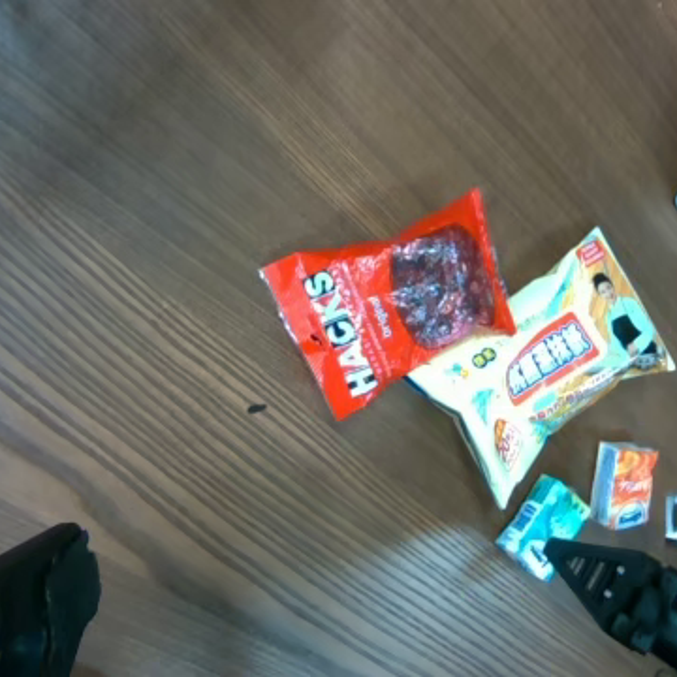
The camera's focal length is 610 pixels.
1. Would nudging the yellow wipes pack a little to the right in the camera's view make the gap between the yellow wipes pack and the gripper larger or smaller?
Larger.
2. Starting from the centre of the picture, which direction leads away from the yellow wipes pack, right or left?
Left.
